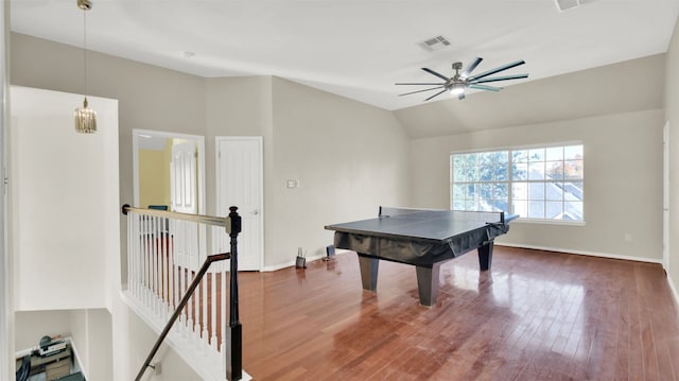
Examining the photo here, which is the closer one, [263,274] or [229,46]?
[229,46]

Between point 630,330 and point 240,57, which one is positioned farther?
point 240,57

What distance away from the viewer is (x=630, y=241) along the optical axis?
522 centimetres

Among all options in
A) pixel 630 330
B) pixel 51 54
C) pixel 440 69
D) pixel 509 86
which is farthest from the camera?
pixel 509 86

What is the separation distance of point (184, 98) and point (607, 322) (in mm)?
5562

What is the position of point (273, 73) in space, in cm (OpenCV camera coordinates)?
(-98, -172, 468)

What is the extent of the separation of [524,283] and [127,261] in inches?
196

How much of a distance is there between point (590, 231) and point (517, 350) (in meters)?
4.39

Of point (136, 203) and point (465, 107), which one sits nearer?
point (136, 203)

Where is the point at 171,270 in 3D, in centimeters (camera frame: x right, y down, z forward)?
(-148, 70, 280)

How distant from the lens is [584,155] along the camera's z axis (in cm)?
566

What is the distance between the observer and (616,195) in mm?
5348

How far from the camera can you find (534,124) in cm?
613

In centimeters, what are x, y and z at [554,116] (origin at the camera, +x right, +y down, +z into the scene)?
(392, -136, 579)

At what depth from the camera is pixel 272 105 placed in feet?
15.6

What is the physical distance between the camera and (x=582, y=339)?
263 cm

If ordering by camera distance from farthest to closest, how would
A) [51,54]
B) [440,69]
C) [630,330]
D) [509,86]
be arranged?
[509,86] > [440,69] > [51,54] > [630,330]

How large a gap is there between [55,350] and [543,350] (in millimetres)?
6642

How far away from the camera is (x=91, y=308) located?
13.7 ft

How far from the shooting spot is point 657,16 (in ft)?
10.5

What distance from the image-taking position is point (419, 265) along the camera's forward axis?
3219 mm

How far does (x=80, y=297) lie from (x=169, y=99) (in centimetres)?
279

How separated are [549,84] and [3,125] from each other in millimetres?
6367
